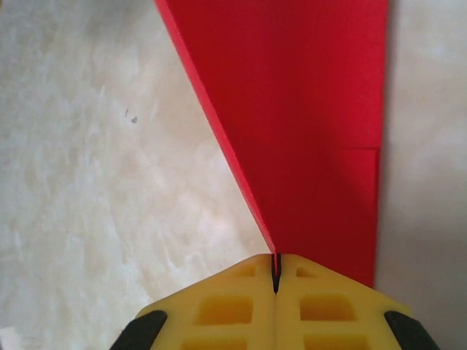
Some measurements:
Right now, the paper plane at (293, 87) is 55 millimeters from the gripper tips.
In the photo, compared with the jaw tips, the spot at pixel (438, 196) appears higher.
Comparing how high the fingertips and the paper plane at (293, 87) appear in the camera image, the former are lower.
